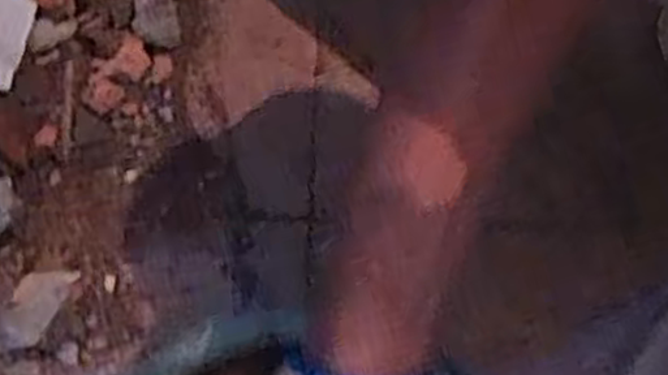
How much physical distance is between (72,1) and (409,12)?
0.32 m

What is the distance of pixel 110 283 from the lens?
77.4cm

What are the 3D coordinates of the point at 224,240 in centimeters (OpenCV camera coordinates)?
(-8.8, 4.2, 77.4)

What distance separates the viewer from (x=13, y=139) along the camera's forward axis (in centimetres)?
76.9

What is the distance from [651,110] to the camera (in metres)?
0.76

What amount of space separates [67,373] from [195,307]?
0.11 metres

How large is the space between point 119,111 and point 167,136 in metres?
0.04

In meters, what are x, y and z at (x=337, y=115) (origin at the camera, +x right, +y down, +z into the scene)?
(0.003, -0.059, 0.775)

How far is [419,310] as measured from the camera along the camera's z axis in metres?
0.38

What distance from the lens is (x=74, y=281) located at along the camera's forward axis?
0.75 meters

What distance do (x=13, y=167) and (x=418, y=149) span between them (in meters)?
0.49

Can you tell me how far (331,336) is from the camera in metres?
0.36

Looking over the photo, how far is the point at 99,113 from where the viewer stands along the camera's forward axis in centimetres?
79.0

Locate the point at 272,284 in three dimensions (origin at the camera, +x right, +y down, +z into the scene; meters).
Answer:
(-0.048, 0.076, 0.763)

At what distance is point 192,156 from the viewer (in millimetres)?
789

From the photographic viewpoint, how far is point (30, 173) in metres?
0.78

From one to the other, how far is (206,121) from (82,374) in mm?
226
